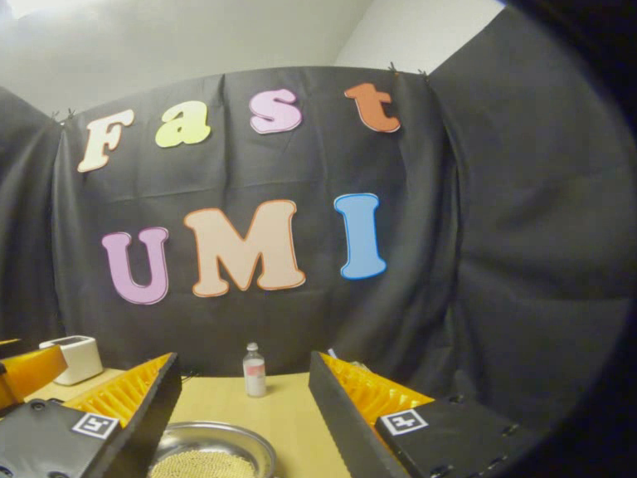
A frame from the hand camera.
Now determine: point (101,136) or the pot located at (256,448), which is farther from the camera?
Point (101,136).
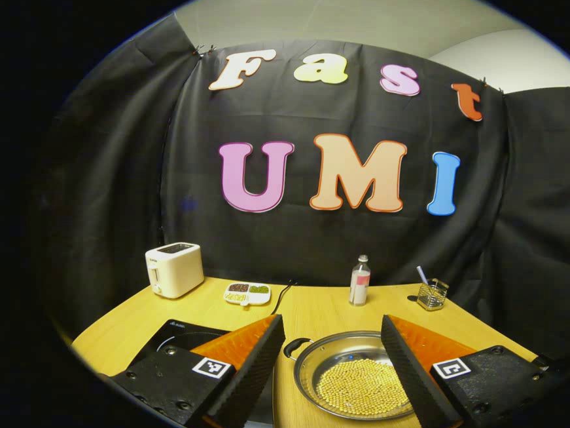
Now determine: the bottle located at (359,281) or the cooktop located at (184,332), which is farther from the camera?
The bottle.
